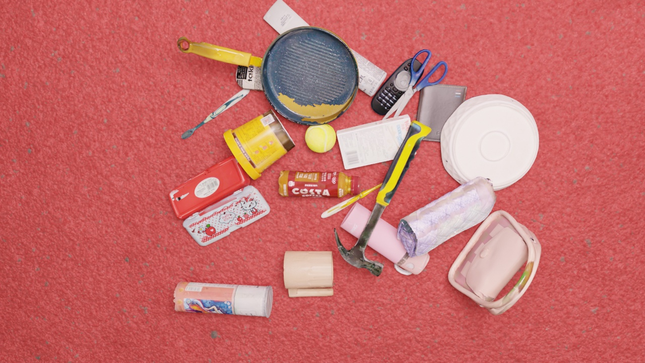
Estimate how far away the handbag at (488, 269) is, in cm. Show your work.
Endpoints: (525, 226), (472, 300)
True size ≈ 17.9 cm
Apparent size = √((525 − 472)² + (300 − 226)²) = 91 px
Focal length ≈ 460 px
Distance = focal length × true size ÷ apparent size = 460 × 17.9 ÷ 91 = 90.5 cm
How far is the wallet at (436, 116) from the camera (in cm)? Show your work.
Endpoints: (439, 84), (439, 141)
True size ≈ 12.1 cm
Apparent size = 141 − 84 = 57 px
Distance = focal length × true size ÷ apparent size = 460 × 12.1 ÷ 57 = 97.6 cm
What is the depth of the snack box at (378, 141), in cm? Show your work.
Endpoints: (337, 138), (411, 121)
True size ≈ 16.2 cm
Apparent size = √((411 − 337)² + (138 − 121)²) = 76 px
Distance = focal length × true size ÷ apparent size = 460 × 16.2 ÷ 76 = 98.1 cm
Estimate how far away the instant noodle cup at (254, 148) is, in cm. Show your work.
Endpoints: (235, 159), (283, 126)
True size ≈ 12.2 cm
Apparent size = √((283 − 235)² + (159 − 126)²) = 58 px
Distance = focal length × true size ÷ apparent size = 460 × 12.2 ÷ 58 = 96.8 cm
